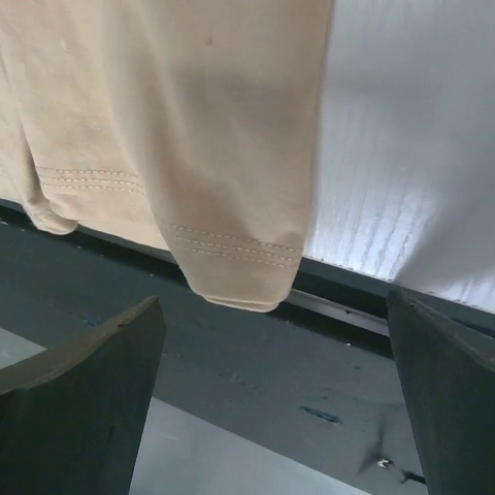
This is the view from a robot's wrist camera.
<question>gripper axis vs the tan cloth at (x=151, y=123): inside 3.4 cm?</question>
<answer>Nope.</answer>
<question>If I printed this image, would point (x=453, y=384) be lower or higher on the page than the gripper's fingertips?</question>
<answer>Lower.</answer>
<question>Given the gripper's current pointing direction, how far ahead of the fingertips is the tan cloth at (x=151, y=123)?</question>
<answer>Approx. 41 mm.</answer>
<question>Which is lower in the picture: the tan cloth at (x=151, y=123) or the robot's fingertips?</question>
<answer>The robot's fingertips.</answer>
